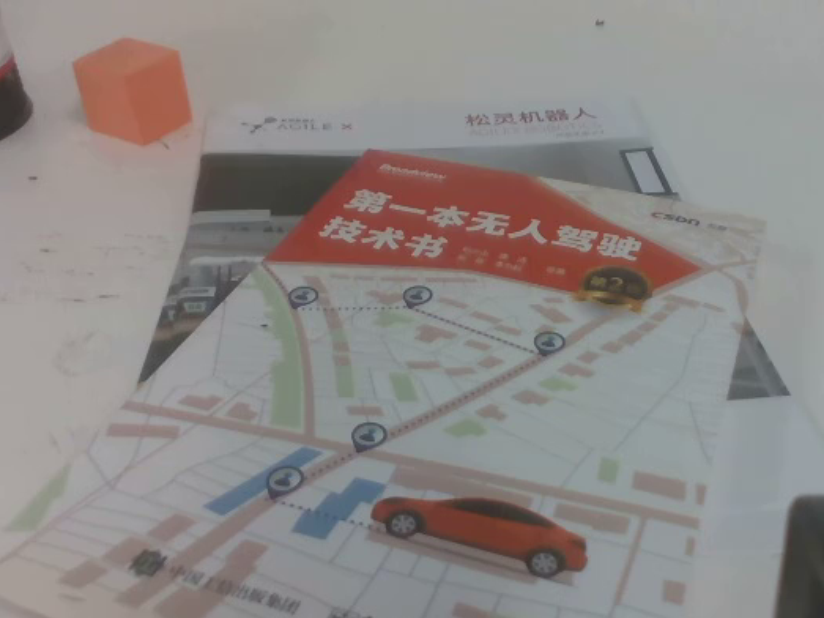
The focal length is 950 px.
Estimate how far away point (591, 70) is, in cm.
50.4
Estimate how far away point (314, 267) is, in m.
0.344
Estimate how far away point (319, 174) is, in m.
0.411
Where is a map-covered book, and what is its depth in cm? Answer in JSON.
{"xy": [397, 503], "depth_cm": 26.0}
